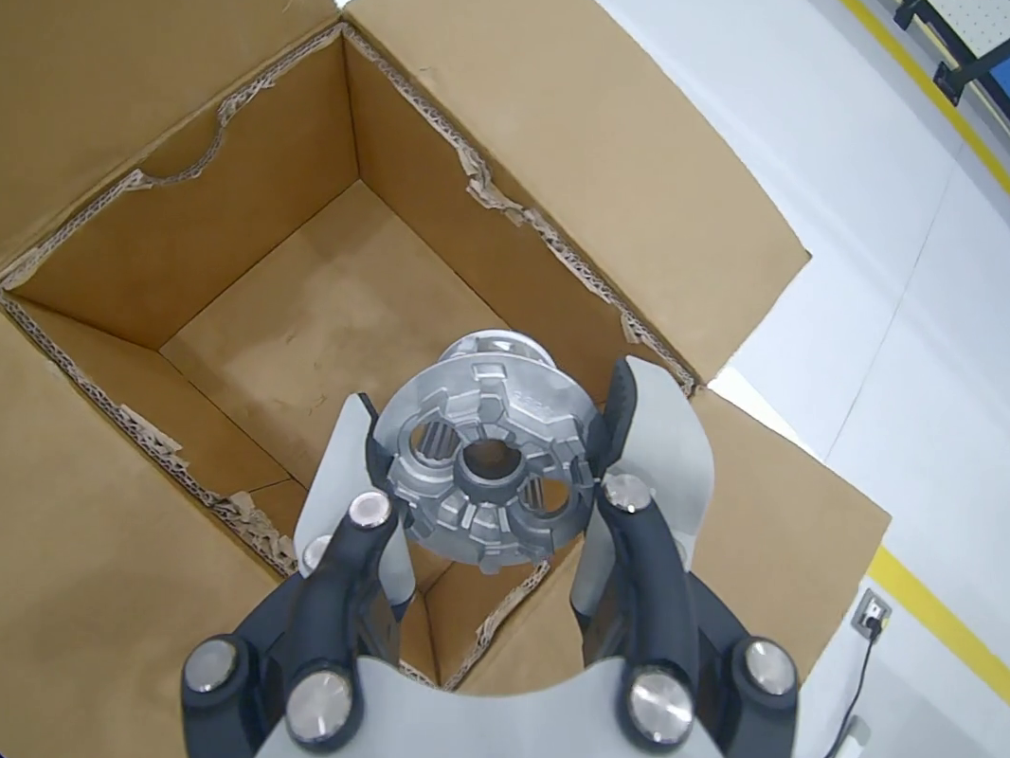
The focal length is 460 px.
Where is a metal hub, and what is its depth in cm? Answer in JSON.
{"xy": [489, 435], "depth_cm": 10.7}
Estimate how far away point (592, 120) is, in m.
0.283
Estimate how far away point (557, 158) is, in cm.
27.7
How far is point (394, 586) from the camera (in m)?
0.089
